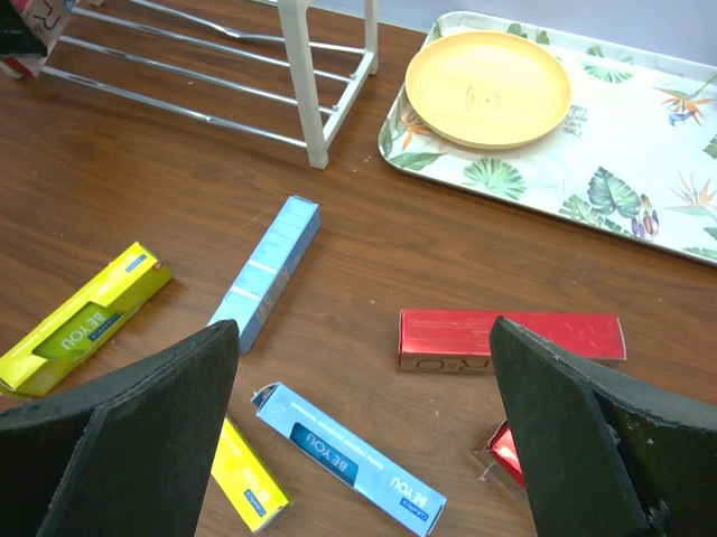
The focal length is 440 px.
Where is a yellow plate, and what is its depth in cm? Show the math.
Location: (489, 90)
Opposite edges: (406, 90), (570, 90)
Size in pixels = 570 - 406 = 164 px
True size ~ 19.9 cm
Depth = focal length * true size / size in pixels = 440 * 19.9 / 164 = 53.4 cm
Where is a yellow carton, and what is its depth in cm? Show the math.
Location: (85, 321)
Opposite edges: (62, 305), (98, 346)
Size in pixels = sqrt((98 - 62)**2 + (346 - 305)**2) = 55 px
True size ~ 5.0 cm
Depth = focal length * true size / size in pixels = 440 * 5.0 / 55 = 40.0 cm
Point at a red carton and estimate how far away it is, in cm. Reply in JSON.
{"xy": [439, 340], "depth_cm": 37.0}
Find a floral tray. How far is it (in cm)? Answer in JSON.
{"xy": [625, 168], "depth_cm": 50.3}
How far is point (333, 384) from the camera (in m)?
0.401
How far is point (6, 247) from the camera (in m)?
0.468
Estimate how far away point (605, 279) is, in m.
0.447
